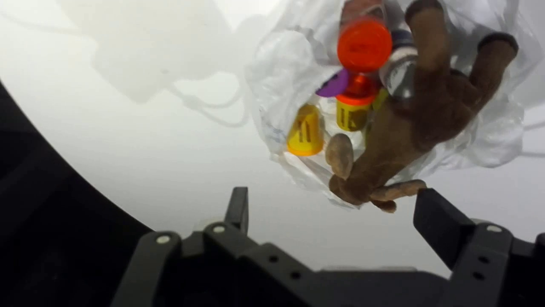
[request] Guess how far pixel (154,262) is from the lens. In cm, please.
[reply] 10 centimeters, roughly.
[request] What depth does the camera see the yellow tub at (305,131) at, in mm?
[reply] The camera is 411 millimeters from the yellow tub at (305,131).
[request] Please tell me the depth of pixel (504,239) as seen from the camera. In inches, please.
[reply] Around 4 inches.
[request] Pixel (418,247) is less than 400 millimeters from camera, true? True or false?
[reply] false
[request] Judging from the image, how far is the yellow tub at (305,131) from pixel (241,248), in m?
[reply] Estimated: 0.32 meters.
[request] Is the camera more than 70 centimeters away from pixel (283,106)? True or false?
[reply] false
